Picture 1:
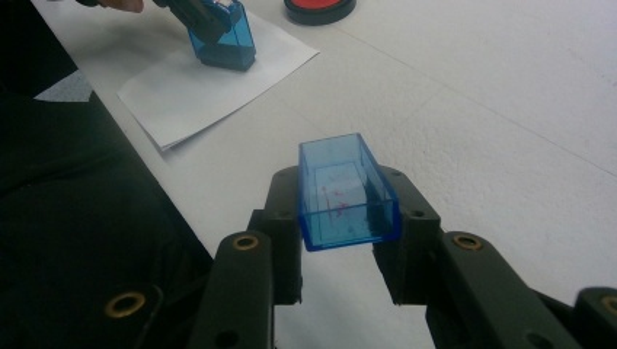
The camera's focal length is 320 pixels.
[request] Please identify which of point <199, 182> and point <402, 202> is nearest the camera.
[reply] point <402, 202>
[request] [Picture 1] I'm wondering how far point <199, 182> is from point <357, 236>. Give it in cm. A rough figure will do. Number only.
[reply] 17
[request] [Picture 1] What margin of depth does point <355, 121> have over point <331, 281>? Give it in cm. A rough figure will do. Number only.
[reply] 5
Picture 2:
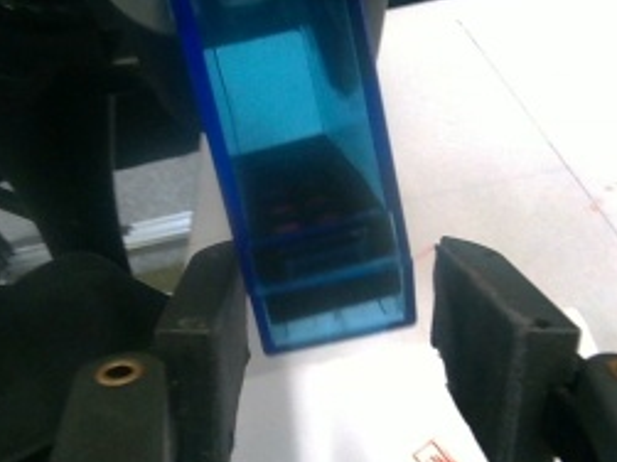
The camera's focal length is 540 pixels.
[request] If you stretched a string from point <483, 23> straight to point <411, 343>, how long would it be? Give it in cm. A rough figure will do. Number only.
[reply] 28
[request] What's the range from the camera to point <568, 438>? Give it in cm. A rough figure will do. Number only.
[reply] 7
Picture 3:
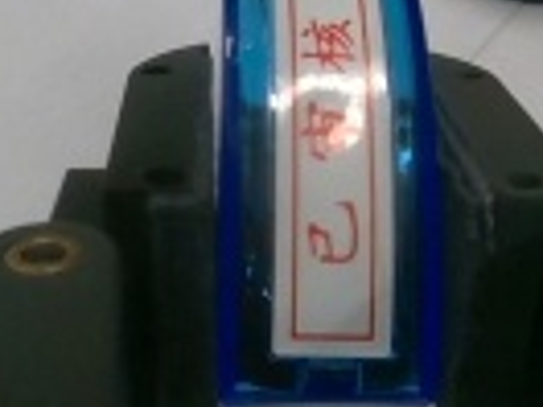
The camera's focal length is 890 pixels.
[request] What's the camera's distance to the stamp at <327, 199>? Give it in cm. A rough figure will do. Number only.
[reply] 10
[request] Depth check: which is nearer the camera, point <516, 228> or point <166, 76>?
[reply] point <516, 228>
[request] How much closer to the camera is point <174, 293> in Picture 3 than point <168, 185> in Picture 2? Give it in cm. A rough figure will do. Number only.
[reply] 136
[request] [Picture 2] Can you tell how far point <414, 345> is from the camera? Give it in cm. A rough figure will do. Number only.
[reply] 21
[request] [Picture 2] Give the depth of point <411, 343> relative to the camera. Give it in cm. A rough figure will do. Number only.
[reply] 21
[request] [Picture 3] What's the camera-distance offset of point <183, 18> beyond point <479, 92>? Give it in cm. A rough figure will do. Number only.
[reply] 9
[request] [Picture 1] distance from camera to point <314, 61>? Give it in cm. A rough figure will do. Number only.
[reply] 27
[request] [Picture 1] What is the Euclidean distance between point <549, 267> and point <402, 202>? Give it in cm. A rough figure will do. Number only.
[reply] 14
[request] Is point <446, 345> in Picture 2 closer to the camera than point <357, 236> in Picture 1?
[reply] No.
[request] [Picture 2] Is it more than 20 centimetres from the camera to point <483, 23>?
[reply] Yes.
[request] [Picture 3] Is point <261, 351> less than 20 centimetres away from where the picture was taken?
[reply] Yes.
